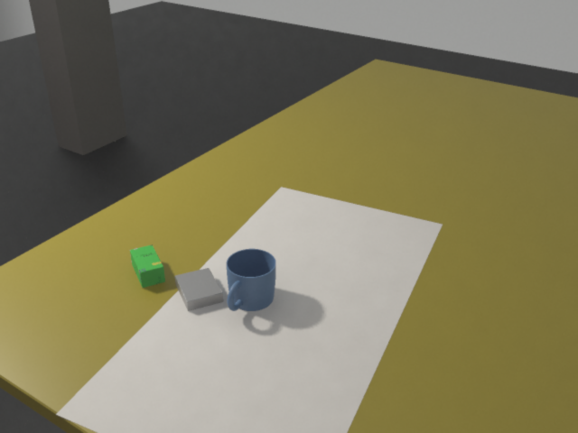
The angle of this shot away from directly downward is 59 degrees.
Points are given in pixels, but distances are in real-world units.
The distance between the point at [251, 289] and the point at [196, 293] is 9.4 cm.
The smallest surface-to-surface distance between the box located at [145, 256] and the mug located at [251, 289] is 11.1 cm.
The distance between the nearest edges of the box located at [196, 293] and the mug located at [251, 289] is 0.9 cm.
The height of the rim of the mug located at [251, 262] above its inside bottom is 6.5 cm.
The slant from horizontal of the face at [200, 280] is 0 degrees.
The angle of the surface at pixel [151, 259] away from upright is 90 degrees.
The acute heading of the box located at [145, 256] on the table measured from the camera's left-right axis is 64 degrees.
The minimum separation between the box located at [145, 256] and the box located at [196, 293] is 1.9 cm.
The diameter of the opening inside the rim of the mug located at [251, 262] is 7.3 cm.
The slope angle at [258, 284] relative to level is 89 degrees.
